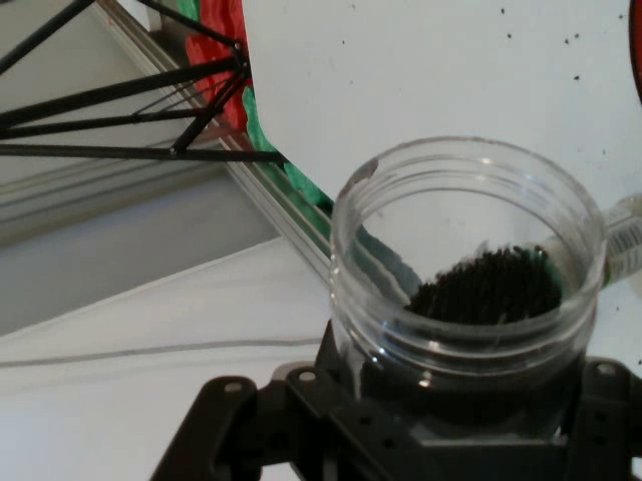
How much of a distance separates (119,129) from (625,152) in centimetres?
106.6

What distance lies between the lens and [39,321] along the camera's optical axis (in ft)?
2.76

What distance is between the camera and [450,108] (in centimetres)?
44.5

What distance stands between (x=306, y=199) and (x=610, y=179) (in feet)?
2.03

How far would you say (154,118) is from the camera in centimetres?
101.0

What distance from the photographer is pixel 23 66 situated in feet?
5.13

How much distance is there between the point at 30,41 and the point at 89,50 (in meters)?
0.86

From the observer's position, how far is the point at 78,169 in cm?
105.4

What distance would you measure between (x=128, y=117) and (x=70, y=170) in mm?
170

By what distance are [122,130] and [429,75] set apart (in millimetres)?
897

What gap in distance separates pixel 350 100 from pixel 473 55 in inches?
7.48

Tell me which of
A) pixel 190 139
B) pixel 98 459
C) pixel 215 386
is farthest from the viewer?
pixel 190 139

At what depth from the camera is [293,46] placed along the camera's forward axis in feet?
2.14

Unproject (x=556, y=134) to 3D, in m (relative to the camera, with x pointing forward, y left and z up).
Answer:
(0.362, -0.139, 0.063)

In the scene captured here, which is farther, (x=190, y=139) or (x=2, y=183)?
(x=2, y=183)

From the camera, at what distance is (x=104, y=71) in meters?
1.57

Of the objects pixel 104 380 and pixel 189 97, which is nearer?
pixel 104 380

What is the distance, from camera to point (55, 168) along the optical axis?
105.5cm

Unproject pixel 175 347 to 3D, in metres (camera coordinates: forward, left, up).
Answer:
(0.798, 0.192, -0.141)

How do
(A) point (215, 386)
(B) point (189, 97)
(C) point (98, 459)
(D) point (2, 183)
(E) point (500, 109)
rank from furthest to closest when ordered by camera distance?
(B) point (189, 97)
(D) point (2, 183)
(C) point (98, 459)
(E) point (500, 109)
(A) point (215, 386)

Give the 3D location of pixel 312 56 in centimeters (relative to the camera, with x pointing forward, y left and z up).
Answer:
(61.9, 0.9, 18.7)

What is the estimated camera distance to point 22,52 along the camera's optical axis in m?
0.87

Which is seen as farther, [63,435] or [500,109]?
[63,435]
